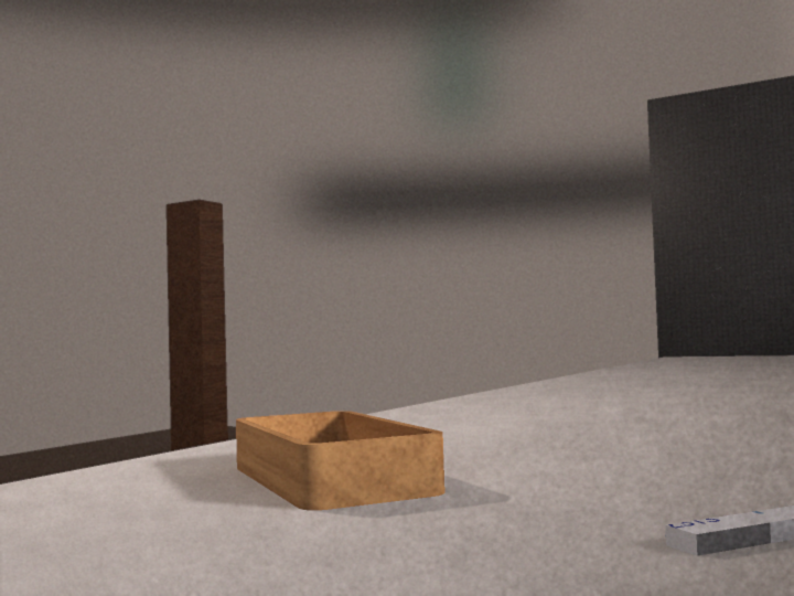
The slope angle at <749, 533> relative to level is 90°.
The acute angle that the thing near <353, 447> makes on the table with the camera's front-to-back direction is 24°.
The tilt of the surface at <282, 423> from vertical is 0°.
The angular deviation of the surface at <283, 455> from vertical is 0°.
